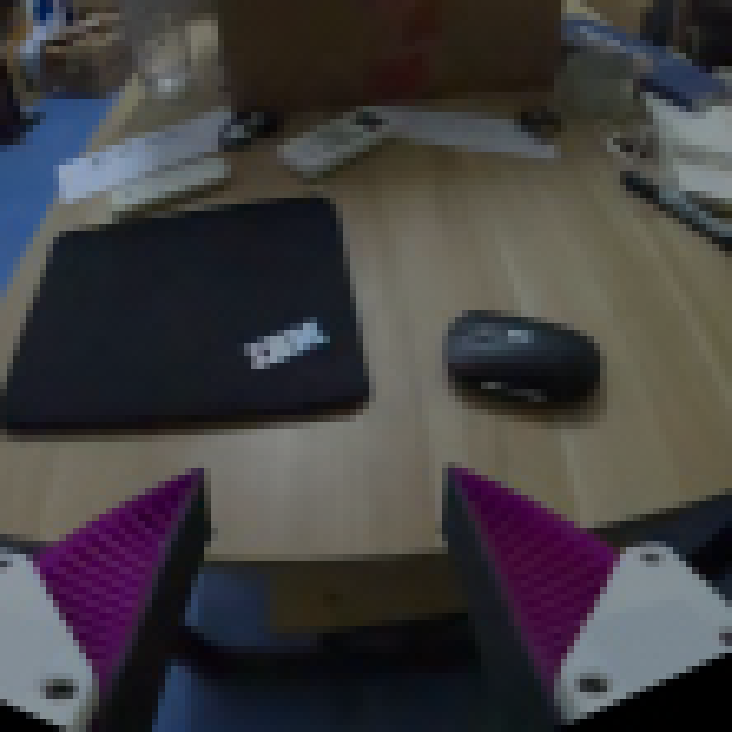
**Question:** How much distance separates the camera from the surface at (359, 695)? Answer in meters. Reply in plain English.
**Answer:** Seen from the camera, the surface at (359, 695) lies at a depth of 0.849 meters.

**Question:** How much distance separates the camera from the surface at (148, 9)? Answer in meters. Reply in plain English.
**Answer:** Seen from the camera, the surface at (148, 9) lies at a depth of 0.552 meters.

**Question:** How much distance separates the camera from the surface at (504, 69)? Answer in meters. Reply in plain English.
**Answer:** Seen from the camera, the surface at (504, 69) lies at a depth of 0.607 meters.

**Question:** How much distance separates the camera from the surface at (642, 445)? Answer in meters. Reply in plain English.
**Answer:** Seen from the camera, the surface at (642, 445) lies at a depth of 0.327 meters.

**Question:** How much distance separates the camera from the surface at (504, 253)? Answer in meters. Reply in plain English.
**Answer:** Seen from the camera, the surface at (504, 253) lies at a depth of 0.441 meters.

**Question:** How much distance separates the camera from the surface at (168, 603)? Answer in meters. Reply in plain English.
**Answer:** Seen from the camera, the surface at (168, 603) lies at a depth of 0.110 meters.

